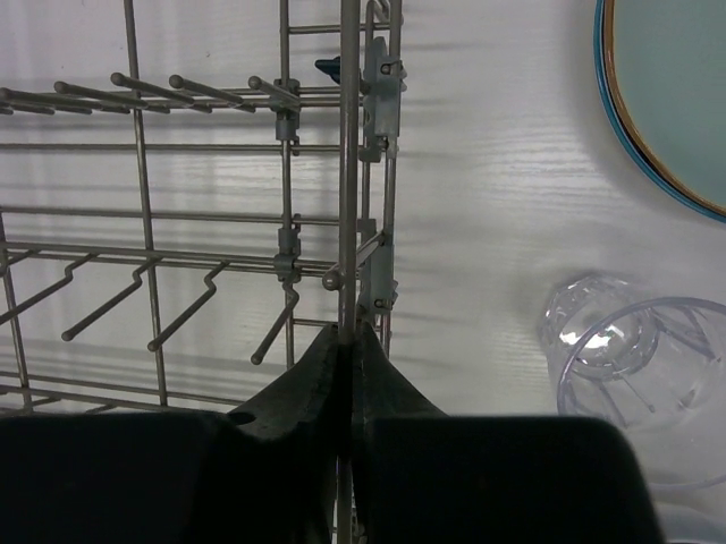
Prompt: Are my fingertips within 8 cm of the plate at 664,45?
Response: no

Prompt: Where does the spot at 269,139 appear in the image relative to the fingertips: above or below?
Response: above

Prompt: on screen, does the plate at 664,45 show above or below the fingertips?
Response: above

